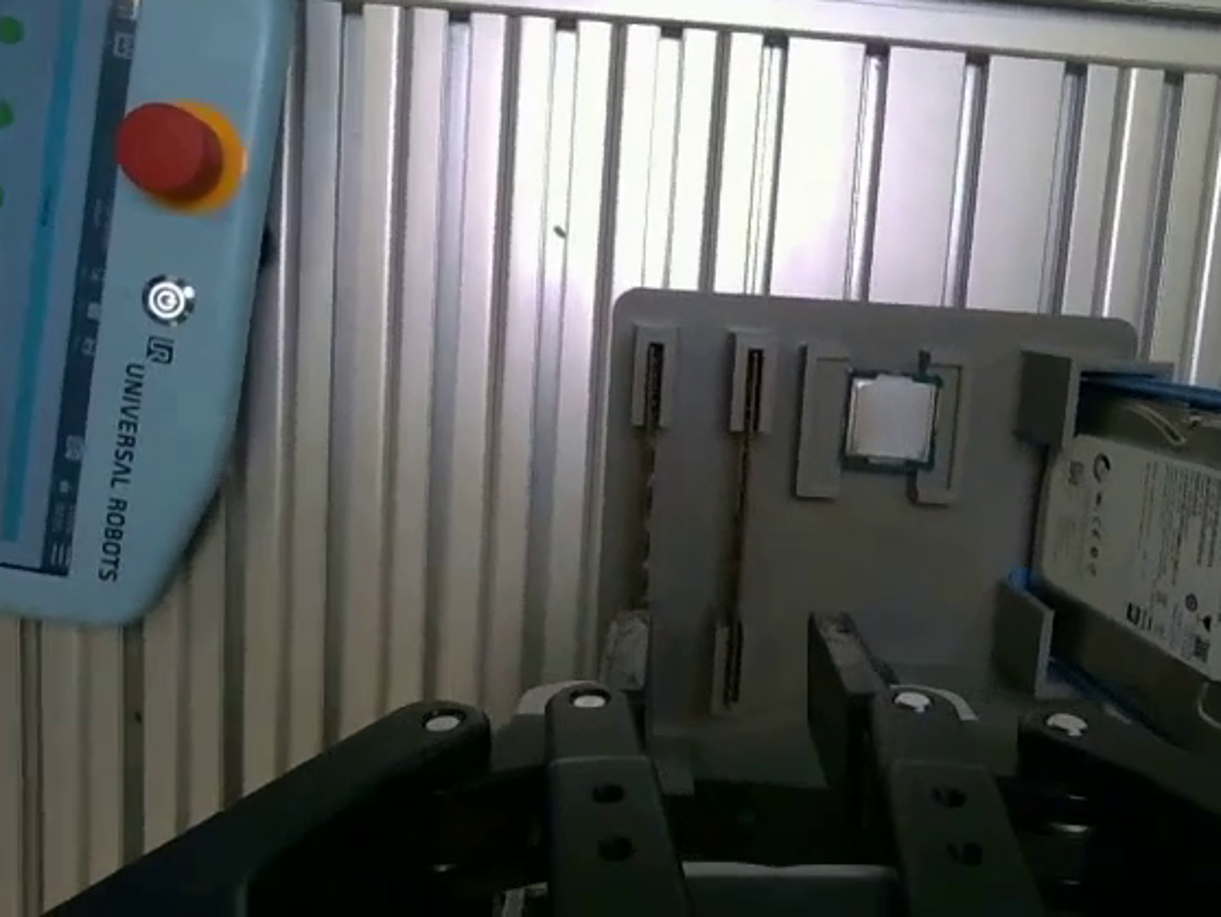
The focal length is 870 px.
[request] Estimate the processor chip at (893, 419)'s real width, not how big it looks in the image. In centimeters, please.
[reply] Looks like 3.3 cm.
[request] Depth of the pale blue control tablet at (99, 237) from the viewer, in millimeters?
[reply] I'd say 295 mm.
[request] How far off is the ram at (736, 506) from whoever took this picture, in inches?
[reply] Looks like 13.2 in.
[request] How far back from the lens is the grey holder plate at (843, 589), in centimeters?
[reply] It's 34.3 cm away.
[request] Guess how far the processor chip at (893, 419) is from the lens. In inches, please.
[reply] Close to 12.8 in.
